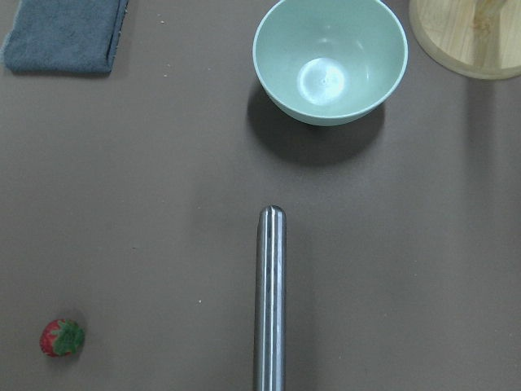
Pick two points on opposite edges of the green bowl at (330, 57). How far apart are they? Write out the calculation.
Actual span ≈ 13.1 cm
Edge pixels: (253, 62), (406, 62)
Span in pixels = 406 - 253 = 153 px
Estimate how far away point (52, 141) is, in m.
0.388
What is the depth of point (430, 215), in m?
0.342
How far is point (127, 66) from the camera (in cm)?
40.4
